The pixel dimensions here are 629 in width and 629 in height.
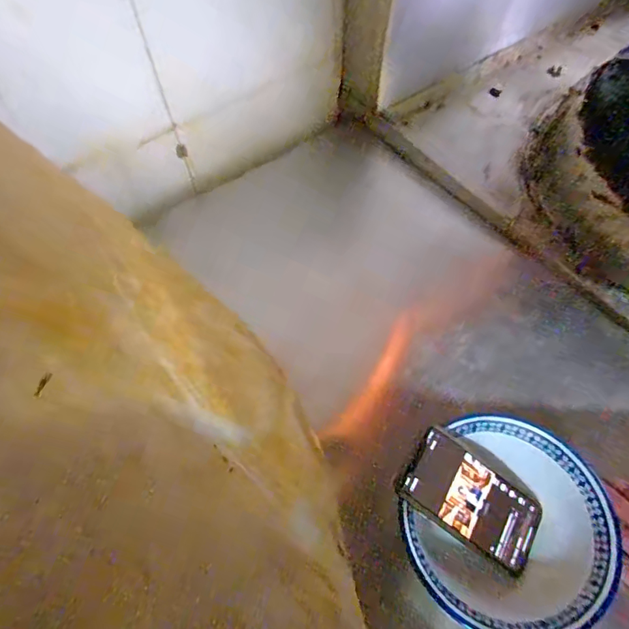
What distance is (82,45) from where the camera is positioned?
583mm

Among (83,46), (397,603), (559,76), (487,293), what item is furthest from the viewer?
(559,76)

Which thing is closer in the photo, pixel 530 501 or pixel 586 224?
pixel 530 501

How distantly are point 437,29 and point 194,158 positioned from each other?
50.5cm

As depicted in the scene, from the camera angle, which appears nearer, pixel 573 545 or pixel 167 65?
pixel 573 545

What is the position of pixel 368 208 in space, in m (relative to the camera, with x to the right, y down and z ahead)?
(0.097, -0.189, 0.811)

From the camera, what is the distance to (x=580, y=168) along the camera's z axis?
0.674 m

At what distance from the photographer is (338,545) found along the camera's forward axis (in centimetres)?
46.4

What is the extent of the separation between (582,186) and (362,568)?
1.986 ft

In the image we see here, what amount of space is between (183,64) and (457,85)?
0.518 metres

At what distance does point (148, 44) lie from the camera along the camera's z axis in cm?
61.8

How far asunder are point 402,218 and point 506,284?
0.672 ft

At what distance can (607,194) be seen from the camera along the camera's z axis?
0.658 m

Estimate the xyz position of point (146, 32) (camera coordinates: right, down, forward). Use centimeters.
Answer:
(-22.4, -37.6, 60.7)

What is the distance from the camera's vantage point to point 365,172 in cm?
82.7

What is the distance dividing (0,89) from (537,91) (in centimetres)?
87.4

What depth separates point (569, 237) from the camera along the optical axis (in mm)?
699

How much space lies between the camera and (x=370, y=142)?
0.813 meters

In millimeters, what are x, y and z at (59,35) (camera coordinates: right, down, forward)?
(-316, -345, 563)

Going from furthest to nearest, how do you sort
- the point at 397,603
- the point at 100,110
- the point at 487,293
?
the point at 487,293 > the point at 100,110 > the point at 397,603

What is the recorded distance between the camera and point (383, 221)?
80.9 cm

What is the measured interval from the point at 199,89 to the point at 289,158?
185 mm

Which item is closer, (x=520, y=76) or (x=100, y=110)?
(x=100, y=110)
